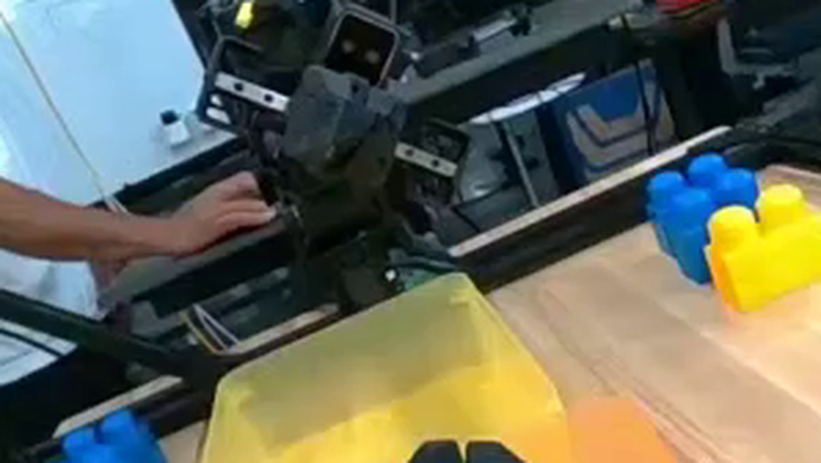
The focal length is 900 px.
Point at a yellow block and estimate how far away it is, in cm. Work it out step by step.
Pixel: (770, 254)
Opposite edges: (751, 213), (787, 294)
Apparent size = √((787 − 751)² + (294 − 213)²) = 89 px
Real size ≈ 5.3 cm
Depth = focal length × real size / apparent size = 900 × 5.3 / 89 = 53.6 cm
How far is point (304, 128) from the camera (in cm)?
55.6
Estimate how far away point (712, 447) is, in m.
0.43
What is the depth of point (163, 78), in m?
3.22
